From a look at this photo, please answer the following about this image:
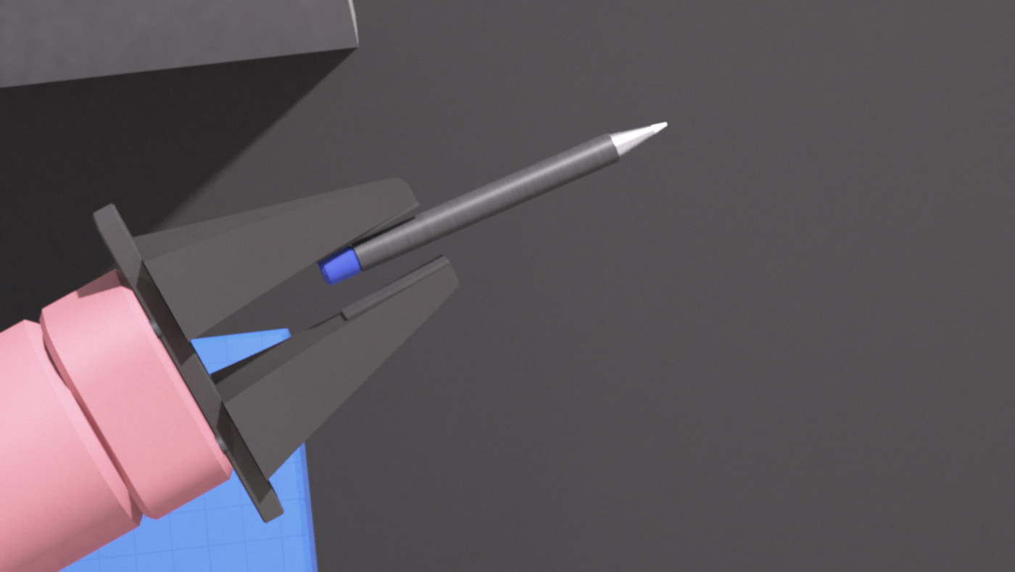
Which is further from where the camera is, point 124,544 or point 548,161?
point 124,544

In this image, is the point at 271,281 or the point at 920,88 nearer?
the point at 271,281

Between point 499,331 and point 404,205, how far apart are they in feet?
3.098

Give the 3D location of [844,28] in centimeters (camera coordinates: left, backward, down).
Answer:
(-21.0, -164.4, -16.0)

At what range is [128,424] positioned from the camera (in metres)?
0.642

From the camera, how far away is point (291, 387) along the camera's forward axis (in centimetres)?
66.4

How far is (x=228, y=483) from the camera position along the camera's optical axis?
0.842 m

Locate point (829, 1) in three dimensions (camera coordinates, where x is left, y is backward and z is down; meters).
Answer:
(-0.201, -1.647, -0.177)

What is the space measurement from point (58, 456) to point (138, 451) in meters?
0.020

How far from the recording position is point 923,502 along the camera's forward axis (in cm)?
158.8

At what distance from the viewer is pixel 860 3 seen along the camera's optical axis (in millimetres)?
1647

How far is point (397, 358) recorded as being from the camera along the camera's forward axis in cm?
160.6

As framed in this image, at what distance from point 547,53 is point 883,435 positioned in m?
0.313

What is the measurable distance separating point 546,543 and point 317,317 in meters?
0.196

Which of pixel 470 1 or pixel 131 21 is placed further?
pixel 470 1

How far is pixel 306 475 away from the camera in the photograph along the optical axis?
2.830 ft

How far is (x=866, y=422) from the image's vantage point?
5.241 ft
